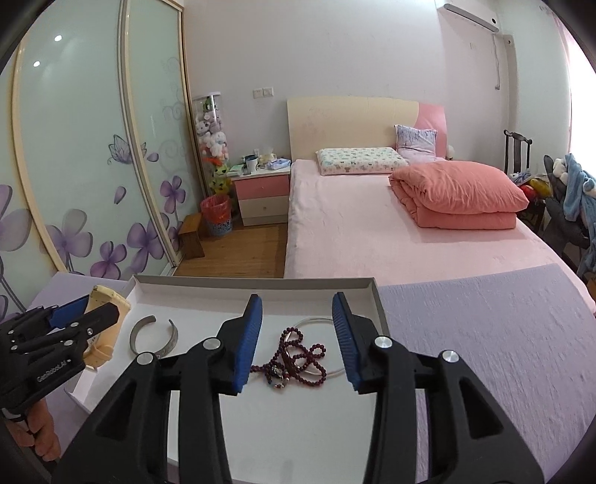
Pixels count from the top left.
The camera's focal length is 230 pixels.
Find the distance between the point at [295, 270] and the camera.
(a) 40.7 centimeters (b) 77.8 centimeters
(b)
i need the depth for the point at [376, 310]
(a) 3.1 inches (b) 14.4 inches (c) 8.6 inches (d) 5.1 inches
(c)
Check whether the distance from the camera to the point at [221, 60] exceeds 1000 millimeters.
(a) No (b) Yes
(b)
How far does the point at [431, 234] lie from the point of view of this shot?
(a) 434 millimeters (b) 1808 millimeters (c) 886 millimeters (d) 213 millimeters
(c)
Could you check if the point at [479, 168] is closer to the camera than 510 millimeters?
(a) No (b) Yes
(a)
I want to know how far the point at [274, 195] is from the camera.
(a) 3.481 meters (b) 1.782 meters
(b)
